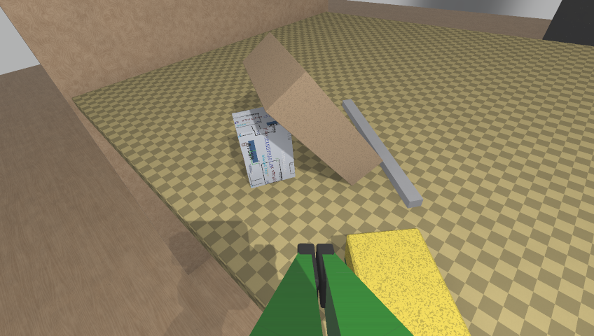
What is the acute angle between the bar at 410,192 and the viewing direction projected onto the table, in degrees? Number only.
7
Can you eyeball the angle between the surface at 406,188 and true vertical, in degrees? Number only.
89
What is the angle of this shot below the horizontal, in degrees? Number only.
41
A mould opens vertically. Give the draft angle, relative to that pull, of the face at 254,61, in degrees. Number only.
54
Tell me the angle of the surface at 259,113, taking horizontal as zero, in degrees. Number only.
0
